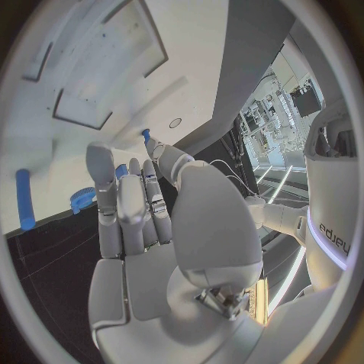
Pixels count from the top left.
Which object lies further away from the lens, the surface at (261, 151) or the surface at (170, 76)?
the surface at (261, 151)

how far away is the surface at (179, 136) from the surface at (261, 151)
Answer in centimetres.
370.4 cm

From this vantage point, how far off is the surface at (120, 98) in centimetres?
6.3 cm

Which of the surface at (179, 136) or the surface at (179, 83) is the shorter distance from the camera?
the surface at (179, 83)

